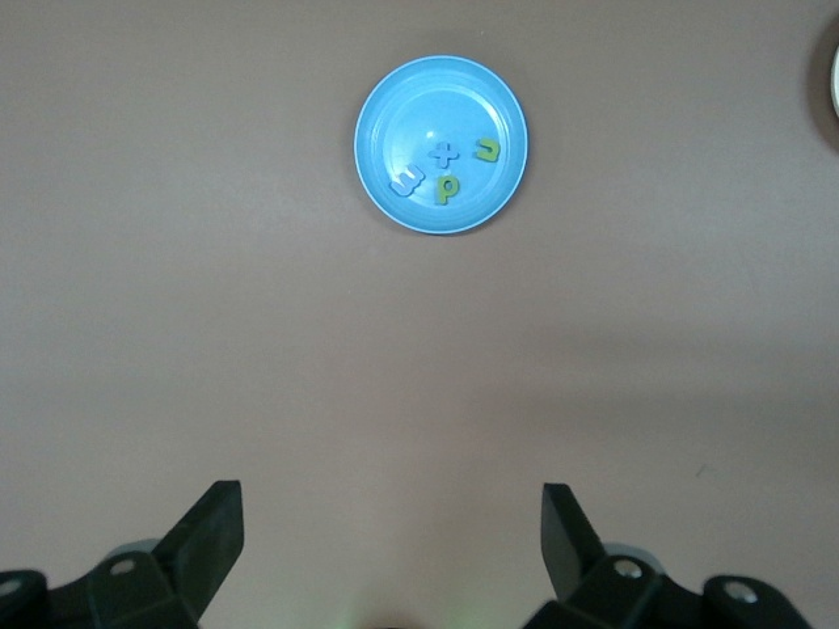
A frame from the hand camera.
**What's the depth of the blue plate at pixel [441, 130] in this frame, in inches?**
roughly 23.6 inches

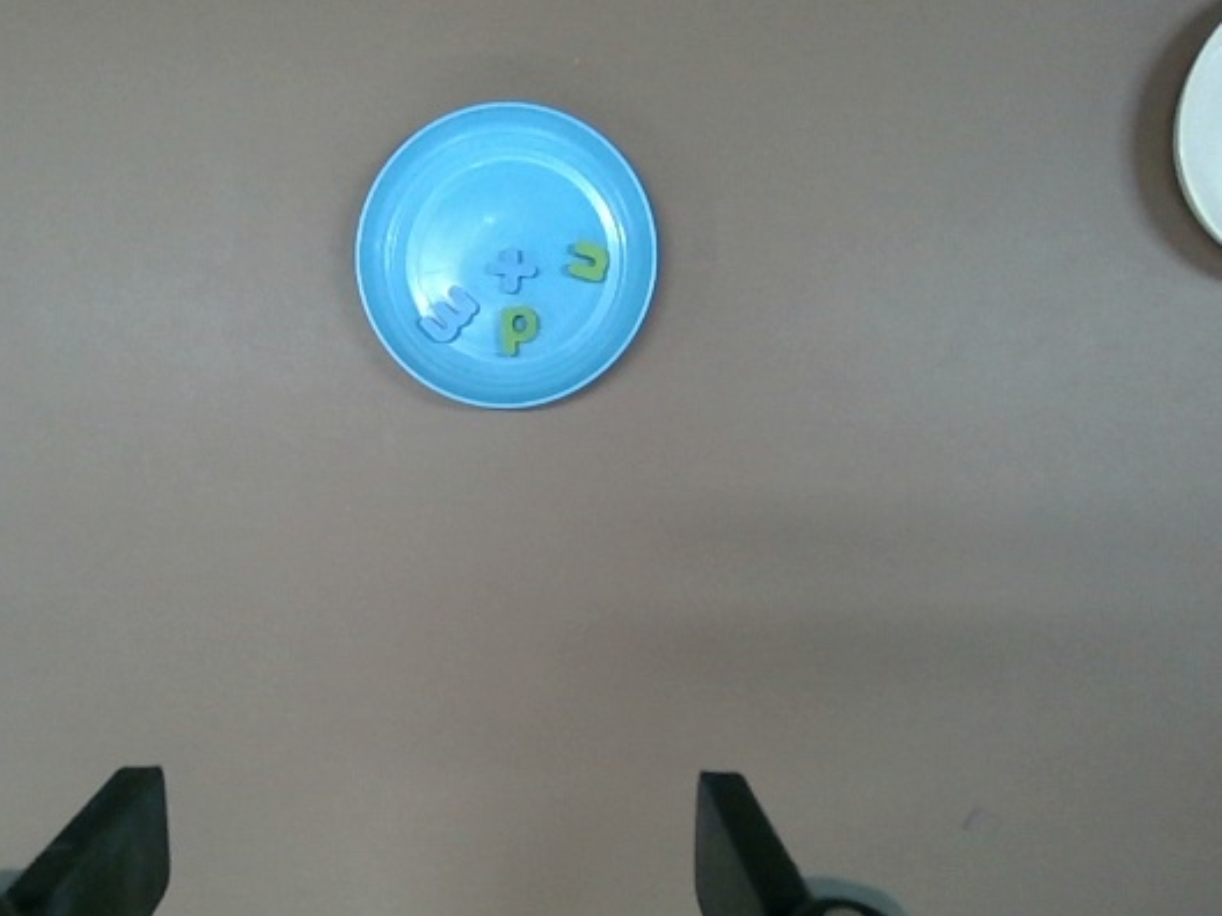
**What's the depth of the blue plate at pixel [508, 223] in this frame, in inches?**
roughly 24.0 inches

